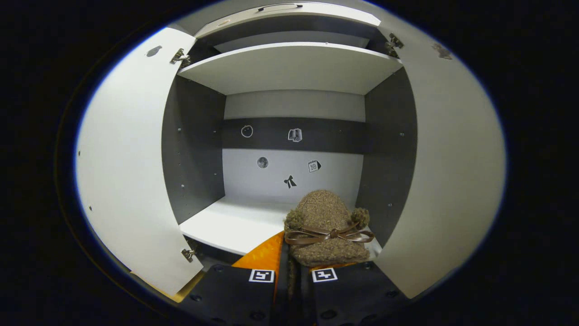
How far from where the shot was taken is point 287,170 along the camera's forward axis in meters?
0.469

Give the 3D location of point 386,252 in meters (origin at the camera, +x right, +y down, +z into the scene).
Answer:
(0.187, 0.191, 0.186)

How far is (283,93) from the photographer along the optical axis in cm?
42.9

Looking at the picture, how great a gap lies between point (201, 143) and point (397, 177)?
1.683 ft

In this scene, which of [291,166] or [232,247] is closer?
[232,247]

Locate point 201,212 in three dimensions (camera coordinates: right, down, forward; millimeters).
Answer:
(-270, 157, 360)

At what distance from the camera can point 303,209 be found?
0.141m

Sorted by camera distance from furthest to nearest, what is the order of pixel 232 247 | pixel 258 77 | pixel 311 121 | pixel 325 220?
1. pixel 311 121
2. pixel 258 77
3. pixel 232 247
4. pixel 325 220

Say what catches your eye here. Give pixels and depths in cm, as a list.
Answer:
- back panel [289, 167]: 46.6 cm
- brown fuzzy shoe [323, 226]: 11.3 cm

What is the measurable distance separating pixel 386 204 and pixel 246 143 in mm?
459

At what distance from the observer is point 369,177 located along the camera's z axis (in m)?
0.376

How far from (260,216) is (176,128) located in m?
0.354

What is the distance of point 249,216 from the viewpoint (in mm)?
381

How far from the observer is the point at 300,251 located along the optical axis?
8.8cm

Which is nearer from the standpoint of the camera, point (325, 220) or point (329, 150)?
point (325, 220)

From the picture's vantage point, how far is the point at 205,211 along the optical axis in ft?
1.209

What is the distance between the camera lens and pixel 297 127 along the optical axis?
44.2cm

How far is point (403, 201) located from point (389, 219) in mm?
66
